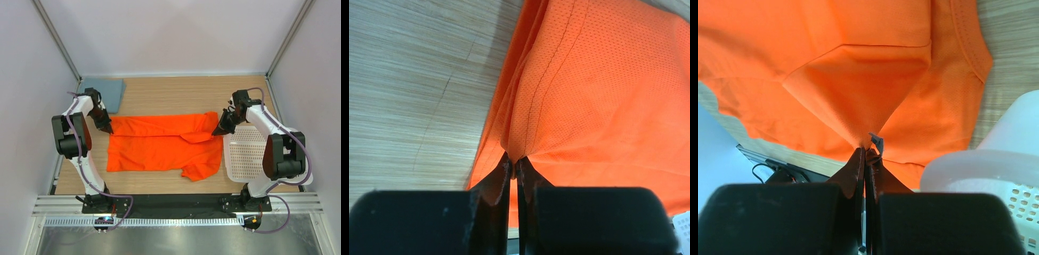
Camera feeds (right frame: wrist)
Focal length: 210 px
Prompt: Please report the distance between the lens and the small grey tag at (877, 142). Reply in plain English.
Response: Estimated at 14.0 centimeters.

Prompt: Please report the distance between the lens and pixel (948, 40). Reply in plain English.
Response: Estimated at 14.7 centimeters.

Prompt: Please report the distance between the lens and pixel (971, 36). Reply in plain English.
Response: Estimated at 14.0 centimeters.

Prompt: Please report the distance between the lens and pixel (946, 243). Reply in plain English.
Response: Estimated at 2.9 centimeters.

